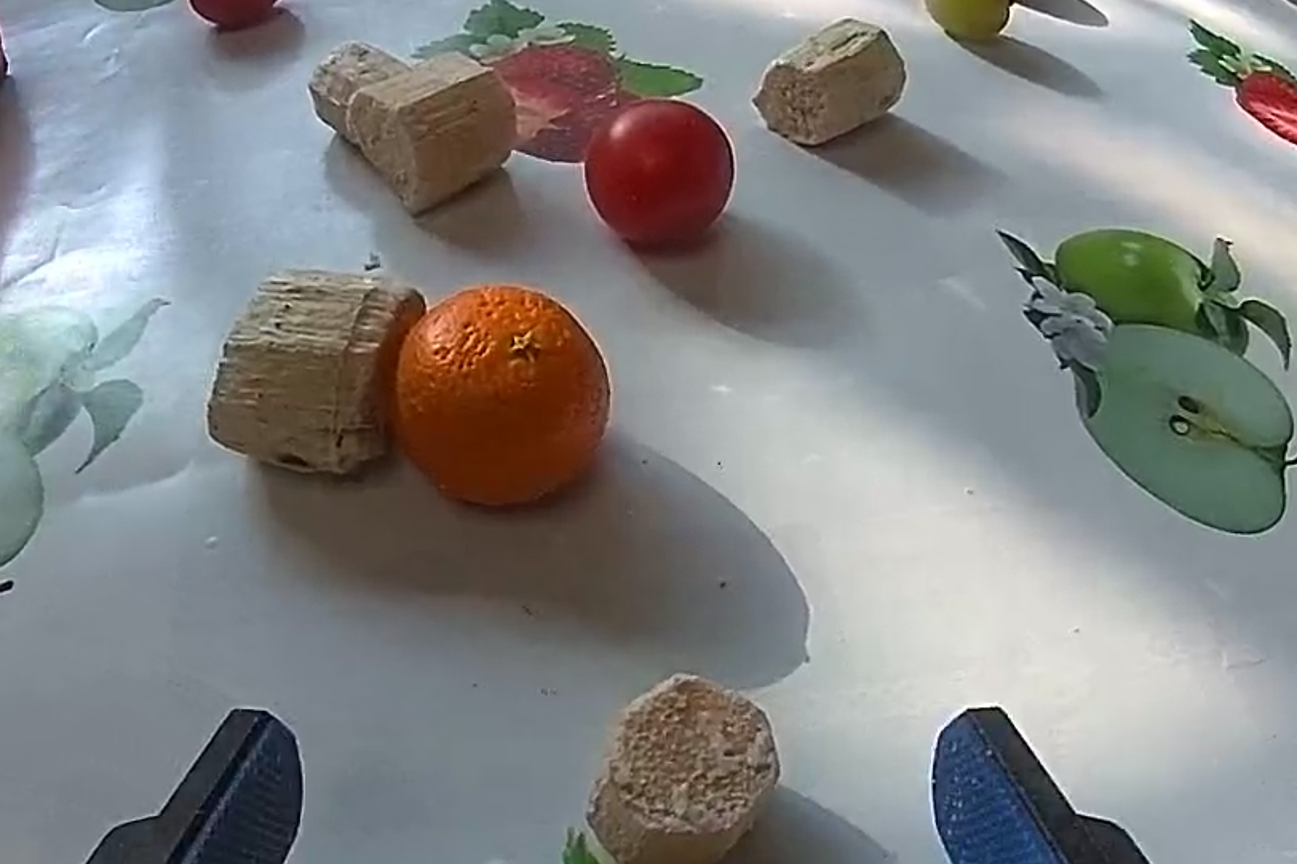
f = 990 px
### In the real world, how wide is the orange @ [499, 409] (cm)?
3.5 cm

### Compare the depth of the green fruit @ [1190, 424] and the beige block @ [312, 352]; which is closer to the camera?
the beige block

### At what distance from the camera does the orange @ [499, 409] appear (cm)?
15.1 cm

